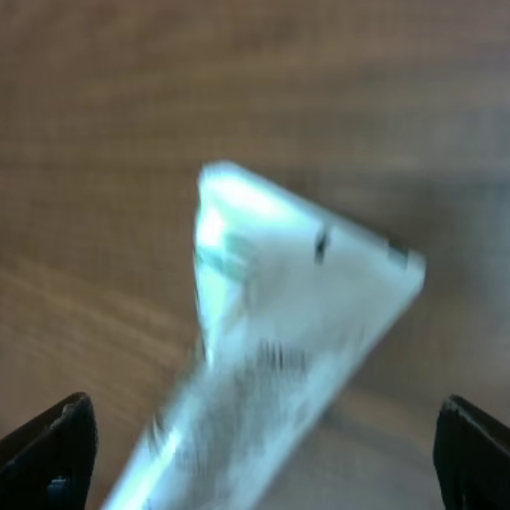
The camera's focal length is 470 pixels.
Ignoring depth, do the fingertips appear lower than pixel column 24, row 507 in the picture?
No.
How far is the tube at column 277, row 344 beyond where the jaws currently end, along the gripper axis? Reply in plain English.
The remaining forward travel before the fingers are even with the tube at column 277, row 344 is 0.058 m.
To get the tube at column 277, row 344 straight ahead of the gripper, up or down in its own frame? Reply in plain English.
In the end effector's frame, pointing straight at the tube at column 277, row 344 requires the gripper to move down.
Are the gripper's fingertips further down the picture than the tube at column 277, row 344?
Yes.
